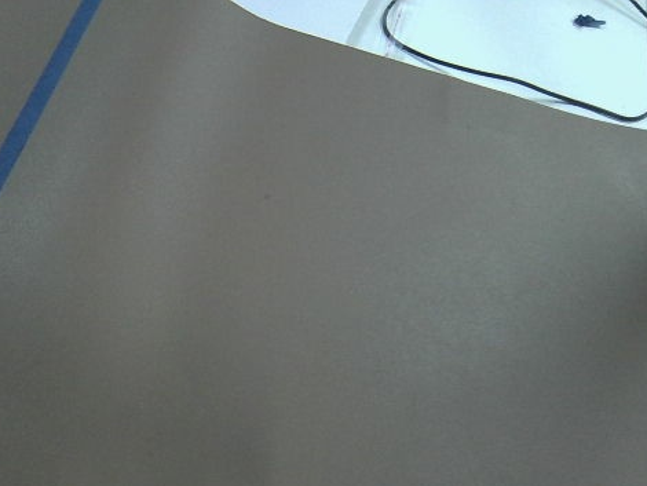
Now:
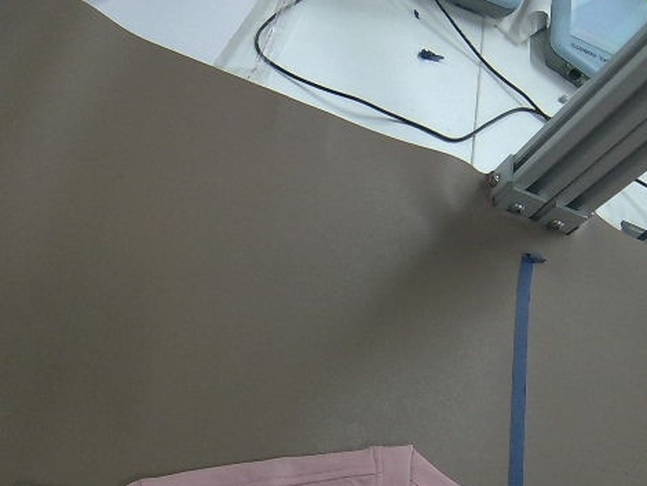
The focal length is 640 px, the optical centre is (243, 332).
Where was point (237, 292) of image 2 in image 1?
[433, 337]
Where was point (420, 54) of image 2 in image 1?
[576, 20]
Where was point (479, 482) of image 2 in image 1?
out of view
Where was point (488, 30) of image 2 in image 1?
out of view
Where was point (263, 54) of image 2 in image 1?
[394, 37]
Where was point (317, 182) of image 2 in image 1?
[512, 183]
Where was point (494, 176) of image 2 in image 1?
out of view
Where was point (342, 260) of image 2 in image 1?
[561, 284]
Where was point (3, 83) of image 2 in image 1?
[116, 92]
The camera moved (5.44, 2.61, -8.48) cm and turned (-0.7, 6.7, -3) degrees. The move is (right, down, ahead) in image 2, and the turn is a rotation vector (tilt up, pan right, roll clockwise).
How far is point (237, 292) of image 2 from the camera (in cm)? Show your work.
In image 1: (433, 337)
Lens distortion: small
With the camera's turn undone = (433, 337) rotated by (0.7, -6.7, 3) degrees = (354, 337)
Shift in x = 354 - 237 = 117 px
Pixels from centre = 354 - 243 = 111 px
Depth = (focal length × move right - pixels from centre × move ahead) / shift = (640 × 5.44 - 111 × (-8.48)) / 117 = (3481.6 - (-941.28)) / 117 = 4422.88 / 117 = 37.8 cm
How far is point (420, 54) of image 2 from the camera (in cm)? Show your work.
In image 1: (576, 20)
Lens distortion: small
With the camera's turn undone = (576, 20) rotated by (0.7, -6.7, 3) degrees = (503, 42)
Shift in x = 503 - 420 = 83 px
Pixels from centre = 503 - 243 = 260 px
Depth = (focal length × move right - pixels from centre × move ahead) / shift = (640 × 5.44 - 260 × (-8.48)) / 83 = (3481.6 - (-2204.8)) / 83 = 5686.4 / 83 = 68.5 cm
